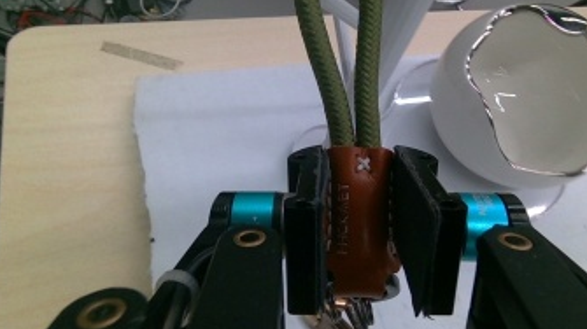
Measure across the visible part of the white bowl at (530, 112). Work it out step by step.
Actual size ≈ 12.3 cm
Opposite edges: (511, 8), (542, 186)
Size in the image = √((542 − 511)² + (186 − 8)²) = 181 px
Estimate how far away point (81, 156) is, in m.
0.28
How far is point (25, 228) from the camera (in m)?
0.25
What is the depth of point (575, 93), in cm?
29.7
